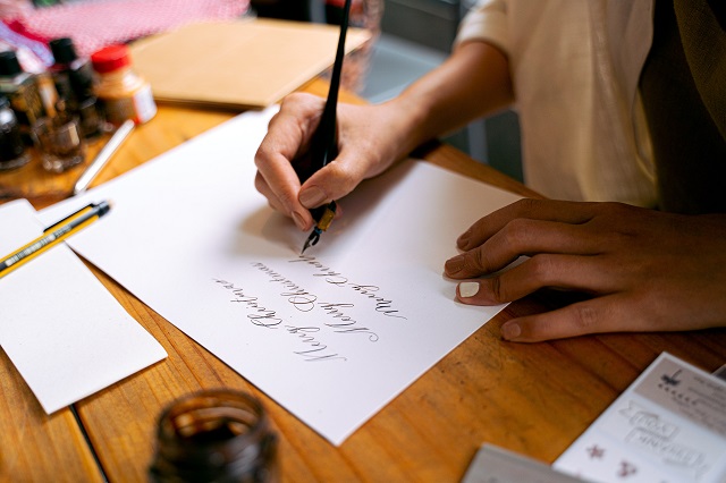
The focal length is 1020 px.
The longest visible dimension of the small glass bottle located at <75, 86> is 67 millimetres.
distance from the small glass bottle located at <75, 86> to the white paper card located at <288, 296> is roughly 242 millimetres
